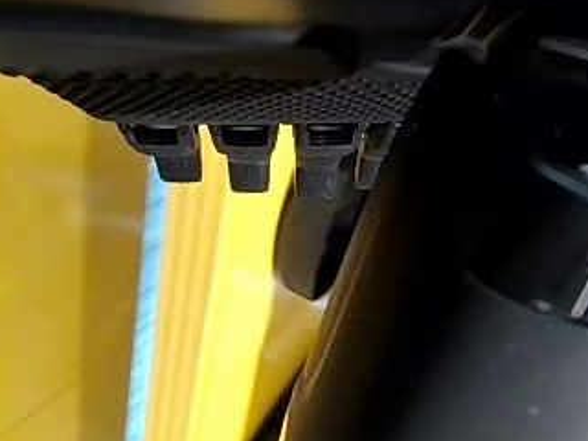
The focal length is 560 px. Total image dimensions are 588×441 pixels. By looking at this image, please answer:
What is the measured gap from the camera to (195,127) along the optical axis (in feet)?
0.43

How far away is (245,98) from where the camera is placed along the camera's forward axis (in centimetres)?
8.6

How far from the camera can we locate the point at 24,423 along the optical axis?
0.75 meters

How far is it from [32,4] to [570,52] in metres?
0.05

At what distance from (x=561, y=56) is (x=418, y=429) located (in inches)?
1.52

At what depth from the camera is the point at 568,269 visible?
0.05m

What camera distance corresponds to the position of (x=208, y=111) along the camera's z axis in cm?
9.2

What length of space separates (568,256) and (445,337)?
0.01 m

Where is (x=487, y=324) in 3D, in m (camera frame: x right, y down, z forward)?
(0.018, 0.010, 0.051)

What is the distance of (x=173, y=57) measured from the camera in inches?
2.48

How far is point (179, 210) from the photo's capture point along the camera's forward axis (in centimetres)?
31.1

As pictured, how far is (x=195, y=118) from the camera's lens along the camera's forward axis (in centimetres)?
9.8

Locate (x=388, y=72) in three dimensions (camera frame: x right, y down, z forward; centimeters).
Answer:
(1.2, -1.9, 7.3)

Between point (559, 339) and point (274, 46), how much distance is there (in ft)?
0.13

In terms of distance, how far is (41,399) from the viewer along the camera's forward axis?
768mm

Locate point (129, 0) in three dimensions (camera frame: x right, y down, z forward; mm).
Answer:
(-15, -20, 53)
